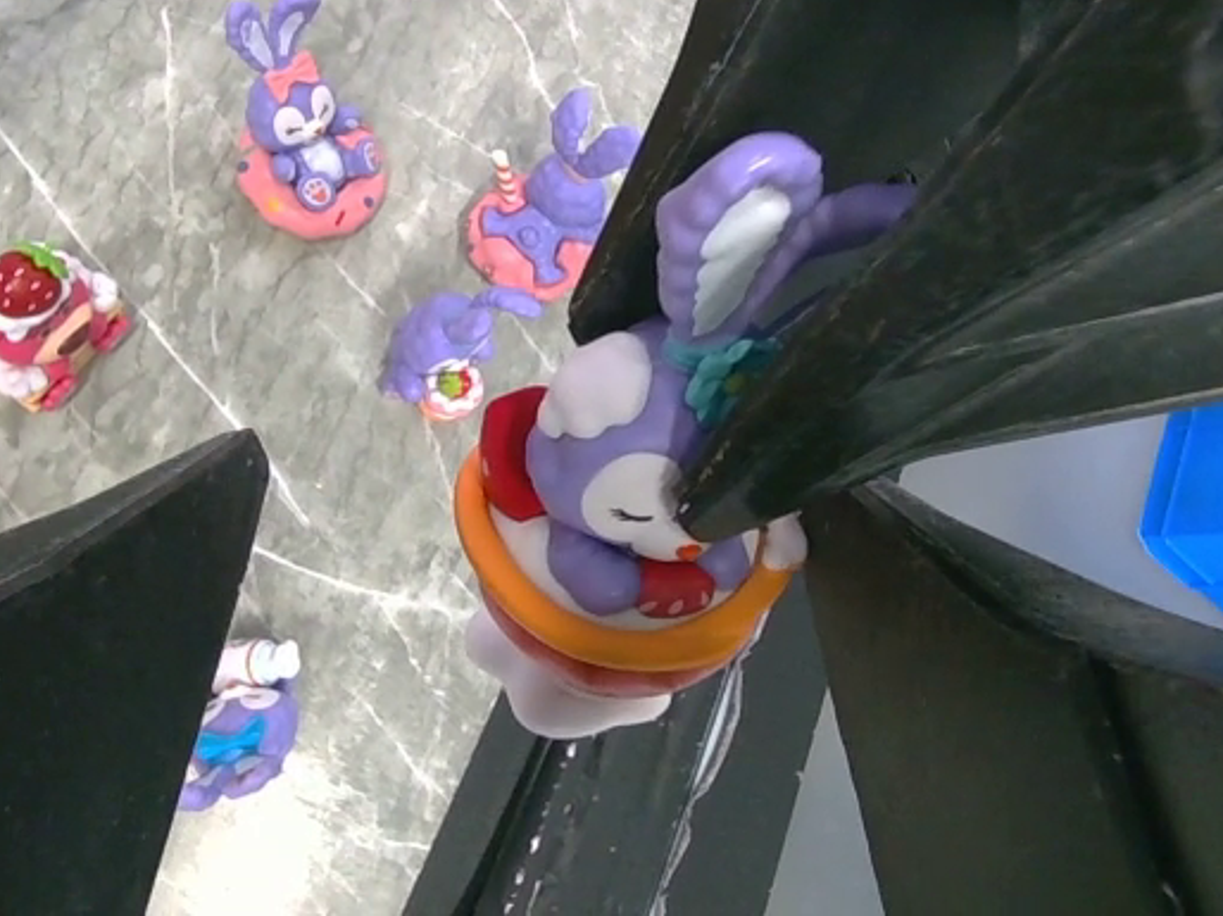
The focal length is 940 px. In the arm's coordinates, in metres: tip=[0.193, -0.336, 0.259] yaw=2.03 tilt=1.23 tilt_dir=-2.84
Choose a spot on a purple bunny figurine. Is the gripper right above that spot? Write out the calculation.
Purple bunny figurine: pixel (607, 612)
Spot straight below the gripper: (523, 461)
Offset right in the picture ≈ 0.004 m
Offset up in the picture ≈ -0.023 m
Picture right, in the arm's axes = (cos(yaw), sin(yaw)) = (cos(2.03), sin(2.03)) = (-0.443, 0.896)
Picture up, in the arm's axes = (-sin(yaw), cos(yaw)) = (-0.896, -0.443)
Move = offset right × picture right + offset up × picture up = 0.004 × (-0.443, 0.896) + (-0.023) × (-0.896, -0.443) = (0.019, 0.014) m
Goal = tip + move = (0.193, -0.336) + (0.019, 0.014) = (0.212, -0.322) m
Length of the move = √(0.019² + 0.014²) = 0.024 m
Lined up (within 0.02 m)? 0.024 ≥ 0.02, so no
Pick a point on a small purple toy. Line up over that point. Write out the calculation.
Small purple toy: pixel (438, 343)
Spot straight below the gripper: (523, 461)
Offset right in the picture ≈ 0.039 m (as if seen from straight overhead; perspective puts the point's pixel left of the landing spot)
Offset up in the picture ≈ 0.082 m
Picture right, in the arm's axes = (cos(yaw), sin(yaw)) = (cos(2.03), sin(2.03)) = (-0.443, 0.896)
Picture up, in the arm's axes = (-sin(yaw), cos(yaw)) = (-0.896, -0.443)
Move = offset right × picture right + offset up × picture up = 0.039 × (-0.443, 0.896) + 0.082 × (-0.896, -0.443) = (-0.091, -0.001) m
Goal = tip + move = (0.193, -0.336) + (-0.091, -0.001) = (0.102, -0.337) m
Length of the move = √((-0.091)² + (-0.001)²) = 0.091 m
Lined up before moving (within 0.02 m)? 0.091 ≥ 0.02, so no
